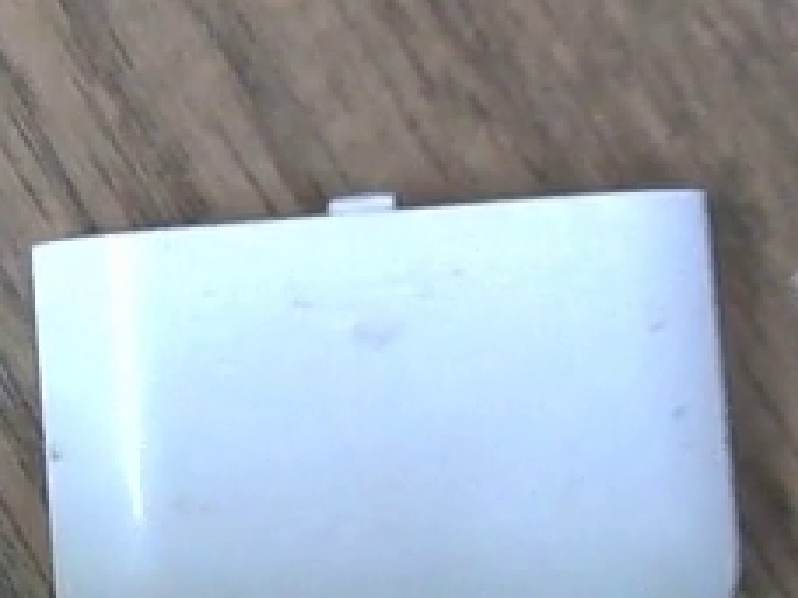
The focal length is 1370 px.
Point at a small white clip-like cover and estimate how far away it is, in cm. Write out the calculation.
Pixel: (365, 442)
Opposite edges: (48, 457), (722, 415)
Apparent size = √((722 − 48)² + (457 − 415)²) = 675 px
Physical size ≈ 5.2 cm
Depth = focal length × physical size ÷ apparent size = 1370 × 5.2 ÷ 675 = 10.6 cm
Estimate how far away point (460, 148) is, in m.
0.12
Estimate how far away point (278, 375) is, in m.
0.11
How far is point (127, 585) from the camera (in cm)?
10.8
